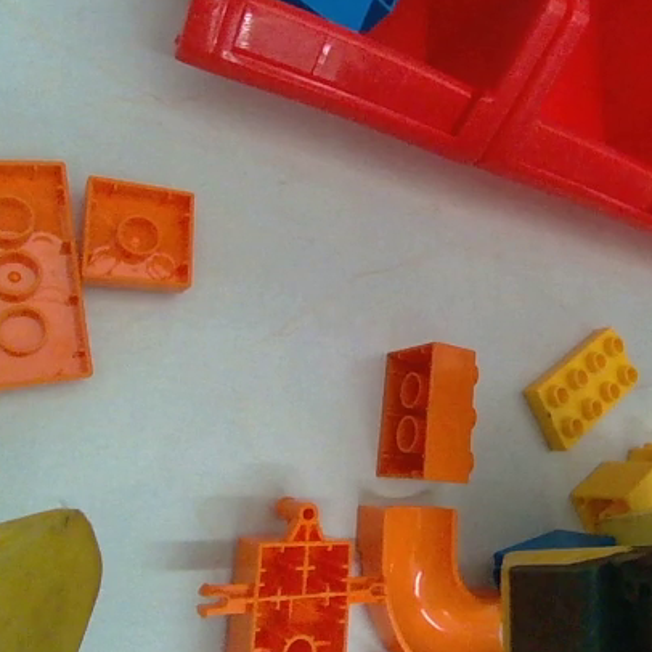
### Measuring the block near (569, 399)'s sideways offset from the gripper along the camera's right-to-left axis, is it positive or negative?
Negative.

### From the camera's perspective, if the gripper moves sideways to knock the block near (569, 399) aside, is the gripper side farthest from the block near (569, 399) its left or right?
Left.

